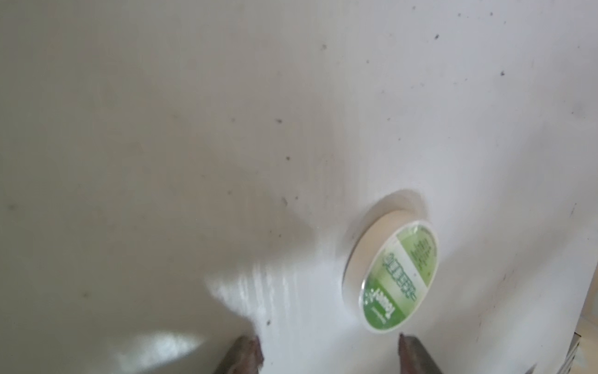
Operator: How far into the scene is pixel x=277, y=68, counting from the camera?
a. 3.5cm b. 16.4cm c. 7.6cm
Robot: c
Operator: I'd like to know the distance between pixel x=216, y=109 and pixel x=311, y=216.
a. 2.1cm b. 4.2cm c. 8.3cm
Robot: b
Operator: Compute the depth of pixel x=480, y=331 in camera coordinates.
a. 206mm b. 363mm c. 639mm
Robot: a
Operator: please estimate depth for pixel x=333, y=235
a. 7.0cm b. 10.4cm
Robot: b
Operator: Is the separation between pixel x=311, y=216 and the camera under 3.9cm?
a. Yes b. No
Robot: b
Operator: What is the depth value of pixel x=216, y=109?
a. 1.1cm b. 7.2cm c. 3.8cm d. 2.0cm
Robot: b
